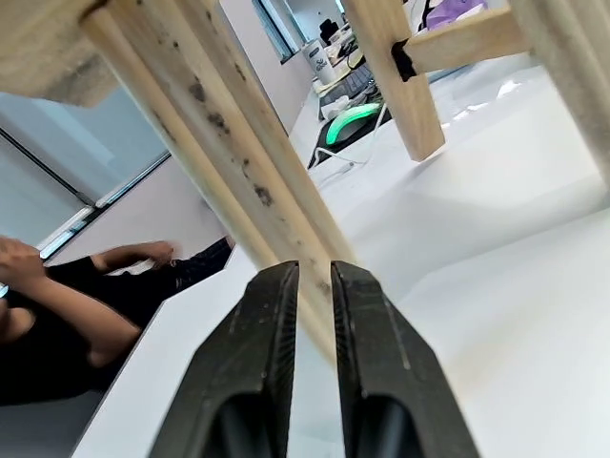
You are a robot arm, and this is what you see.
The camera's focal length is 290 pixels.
I'd like to know which is nearer the camera: the spot at pixel <445, 147> or the crossbar at <467, 43>. -> The crossbar at <467, 43>
What distance is the spot at pixel <416, 145> from the camera at? (in centimetres) -> About 30.4 cm
Next, the distance between the spot at pixel <434, 283> and the spot at pixel <430, 313>. (in centimetres) -> About 2.5 cm
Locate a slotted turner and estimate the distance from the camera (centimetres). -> No slotted turner visible
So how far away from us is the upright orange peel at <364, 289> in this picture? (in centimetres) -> No upright orange peel in this image
